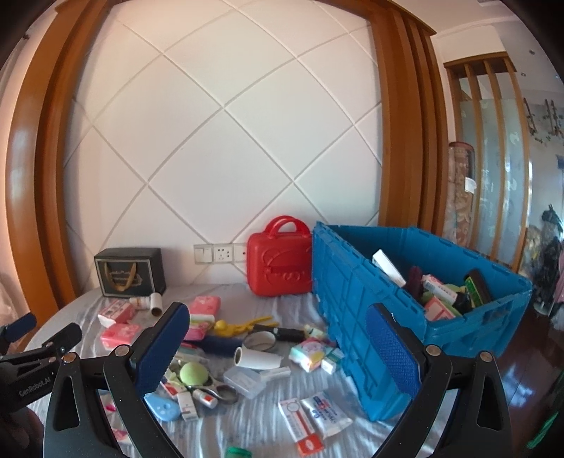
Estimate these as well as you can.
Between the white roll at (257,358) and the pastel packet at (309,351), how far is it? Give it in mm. 130
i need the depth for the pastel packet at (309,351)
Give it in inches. 18.9
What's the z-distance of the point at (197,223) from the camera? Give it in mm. 826
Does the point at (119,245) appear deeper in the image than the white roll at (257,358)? yes
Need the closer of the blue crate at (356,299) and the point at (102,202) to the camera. blue crate at (356,299)
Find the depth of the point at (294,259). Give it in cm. 78.2
